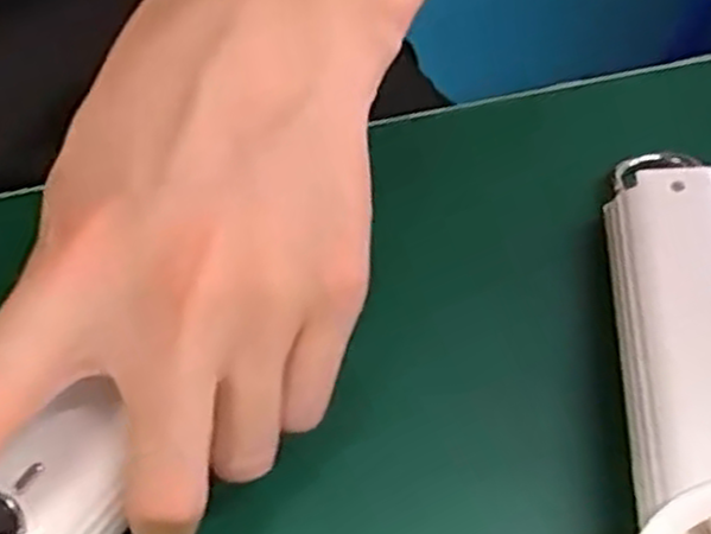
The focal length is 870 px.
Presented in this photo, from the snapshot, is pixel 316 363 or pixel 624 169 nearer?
pixel 316 363

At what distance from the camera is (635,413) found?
0.748 ft

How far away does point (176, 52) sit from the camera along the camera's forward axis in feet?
0.70

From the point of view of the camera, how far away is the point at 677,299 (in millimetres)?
234

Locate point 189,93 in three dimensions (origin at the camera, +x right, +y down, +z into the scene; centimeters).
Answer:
(-3.6, -3.8, 20.5)

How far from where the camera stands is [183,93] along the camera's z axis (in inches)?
8.09

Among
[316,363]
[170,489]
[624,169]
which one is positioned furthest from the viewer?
[624,169]

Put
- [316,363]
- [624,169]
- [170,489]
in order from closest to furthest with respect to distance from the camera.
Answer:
[170,489] → [316,363] → [624,169]

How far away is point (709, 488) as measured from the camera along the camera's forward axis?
0.19m

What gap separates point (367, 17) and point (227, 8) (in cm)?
3.5

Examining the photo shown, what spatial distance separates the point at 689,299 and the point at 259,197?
119mm

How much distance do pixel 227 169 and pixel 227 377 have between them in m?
0.05

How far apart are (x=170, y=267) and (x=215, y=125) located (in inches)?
1.33

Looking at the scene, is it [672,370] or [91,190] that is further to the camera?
[672,370]

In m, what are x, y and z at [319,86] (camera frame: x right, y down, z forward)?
(-0.008, -0.043, 0.220)

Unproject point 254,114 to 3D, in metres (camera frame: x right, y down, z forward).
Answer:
(-0.022, -0.034, 0.209)

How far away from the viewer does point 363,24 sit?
226 millimetres

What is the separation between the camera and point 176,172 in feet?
0.65

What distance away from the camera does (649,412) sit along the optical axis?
0.22m

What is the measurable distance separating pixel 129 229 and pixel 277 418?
0.186 feet

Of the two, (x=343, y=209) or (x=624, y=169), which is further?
(x=624, y=169)

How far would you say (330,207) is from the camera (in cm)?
21.8
